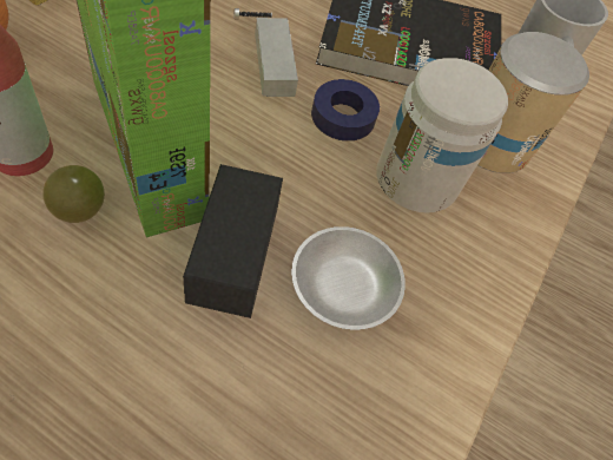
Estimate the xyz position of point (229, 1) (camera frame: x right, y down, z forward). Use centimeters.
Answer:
(-8.6, -25.4, 62.4)

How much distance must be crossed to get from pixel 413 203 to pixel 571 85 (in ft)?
0.502

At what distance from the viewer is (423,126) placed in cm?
42.5

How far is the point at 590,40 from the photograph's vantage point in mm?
549

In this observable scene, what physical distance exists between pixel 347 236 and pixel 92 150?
0.767ft

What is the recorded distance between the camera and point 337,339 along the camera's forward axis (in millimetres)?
429

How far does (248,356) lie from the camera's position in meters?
0.412

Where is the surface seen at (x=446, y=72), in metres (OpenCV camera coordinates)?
(0.106, -0.120, 0.433)

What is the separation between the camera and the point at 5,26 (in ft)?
1.699

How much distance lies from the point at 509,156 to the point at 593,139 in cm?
13.1

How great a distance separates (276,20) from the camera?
58.1cm

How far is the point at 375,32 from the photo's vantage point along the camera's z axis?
0.594 meters

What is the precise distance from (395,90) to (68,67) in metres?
0.325

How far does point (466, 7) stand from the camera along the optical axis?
63.9cm

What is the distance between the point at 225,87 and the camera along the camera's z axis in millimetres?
552

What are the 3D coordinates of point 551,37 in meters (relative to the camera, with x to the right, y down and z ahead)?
(0.207, -0.163, 0.485)

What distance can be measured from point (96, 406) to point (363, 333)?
0.196 m
